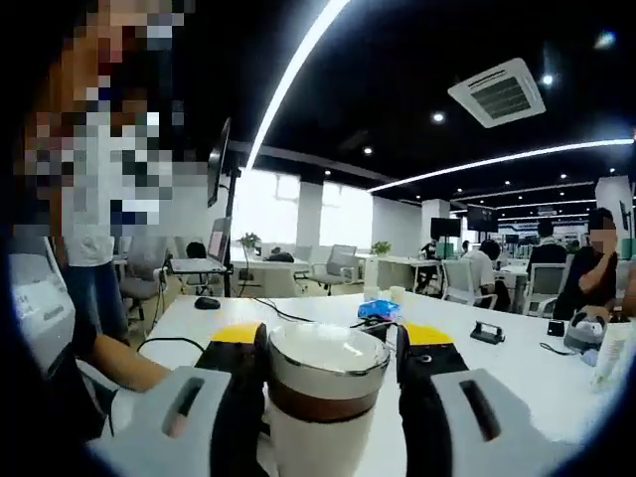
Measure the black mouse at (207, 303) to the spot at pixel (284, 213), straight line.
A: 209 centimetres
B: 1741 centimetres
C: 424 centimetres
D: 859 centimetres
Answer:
C
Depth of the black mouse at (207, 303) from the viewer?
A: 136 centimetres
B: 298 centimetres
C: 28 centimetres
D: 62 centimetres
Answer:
D
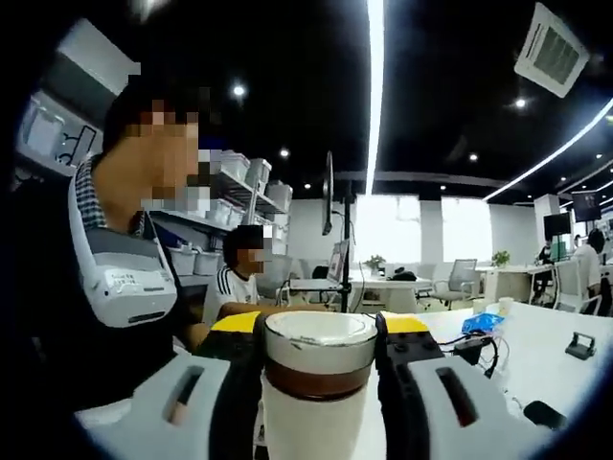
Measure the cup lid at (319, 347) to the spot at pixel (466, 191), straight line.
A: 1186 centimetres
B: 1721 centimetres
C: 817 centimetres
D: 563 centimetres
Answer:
D
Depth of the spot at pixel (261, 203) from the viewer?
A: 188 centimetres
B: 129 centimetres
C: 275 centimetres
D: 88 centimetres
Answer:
C
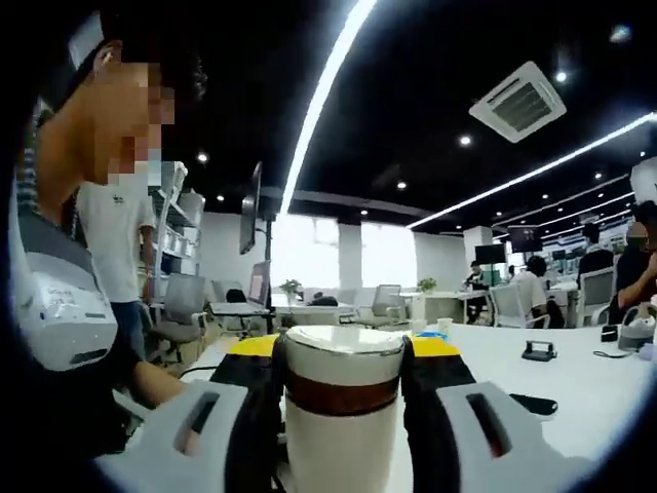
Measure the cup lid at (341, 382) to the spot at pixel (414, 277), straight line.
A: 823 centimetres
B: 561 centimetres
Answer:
B
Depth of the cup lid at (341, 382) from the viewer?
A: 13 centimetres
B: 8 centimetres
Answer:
B
